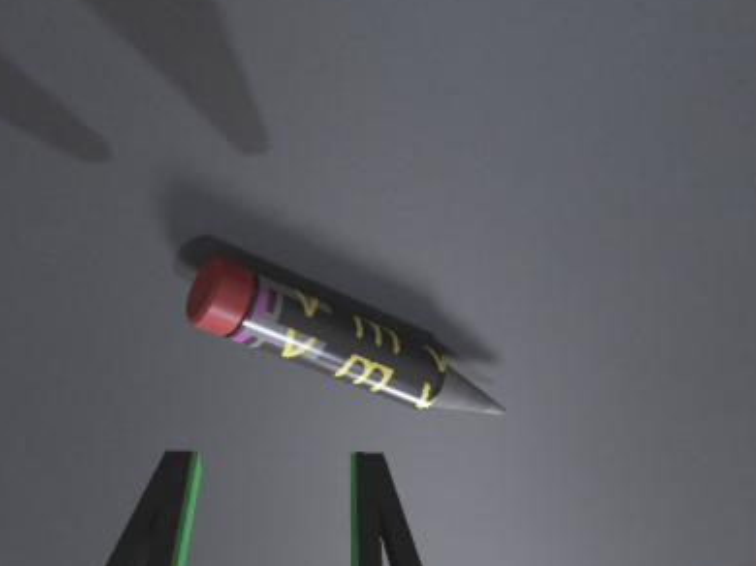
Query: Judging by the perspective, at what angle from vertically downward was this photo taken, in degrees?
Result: 48
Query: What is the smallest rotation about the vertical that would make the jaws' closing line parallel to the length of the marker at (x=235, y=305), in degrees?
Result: 36
